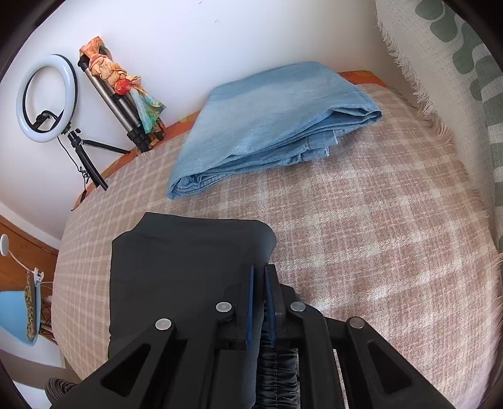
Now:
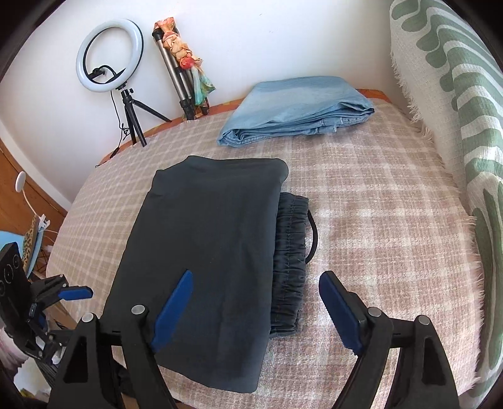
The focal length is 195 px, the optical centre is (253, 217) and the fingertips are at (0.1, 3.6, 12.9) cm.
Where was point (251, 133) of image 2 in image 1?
[209, 174]
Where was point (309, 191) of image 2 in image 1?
[299, 268]
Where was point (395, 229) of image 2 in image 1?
[416, 308]
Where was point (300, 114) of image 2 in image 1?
[271, 137]
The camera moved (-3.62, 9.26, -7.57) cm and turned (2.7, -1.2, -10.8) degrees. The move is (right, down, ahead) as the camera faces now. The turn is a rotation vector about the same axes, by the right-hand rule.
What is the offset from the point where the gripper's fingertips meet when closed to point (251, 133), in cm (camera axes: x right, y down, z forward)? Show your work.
Match in image 1: (209, 174)
Lens distortion: too large to triangulate
Depth by eye: about 30.9 cm
Right of the camera: about -0.3 cm
Down from the camera: about -14.4 cm
Offset = (right, down, depth) - fingertips = (-0.3, -14.4, 30.9) - (0.1, 3.6, 12.9) = (-0.4, -18.0, 18.0) cm
If I closed now, would that point be between the fingertips? no
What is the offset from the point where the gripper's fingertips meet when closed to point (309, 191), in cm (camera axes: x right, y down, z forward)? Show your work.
Match in image 1: (299, 268)
Lens distortion: small
Corrected for the turn = (299, 268) rotated by (-2.7, 1.2, 10.8) degrees = (293, 286)
Shift in y = 286 - 191 = 95 px
Pixels from centre = 286 - 217 = 69 px
Depth = (focal length * move down - pixels from centre * move ahead) / shift = (195 * 9.26 - 69 * (-7.57)) / 95 = (1805.7 - (-522.33)) / 95 = 2328.03 / 95 = 24.5 cm
Right of the camera: about 7.3 cm
Down from the camera: about -3.4 cm
Offset = (right, down, depth) - fingertips = (7.3, -3.4, 24.5) - (0.1, 3.6, 12.9) = (7.2, -7.0, 11.6) cm
If I closed now, would that point be between the fingertips? no
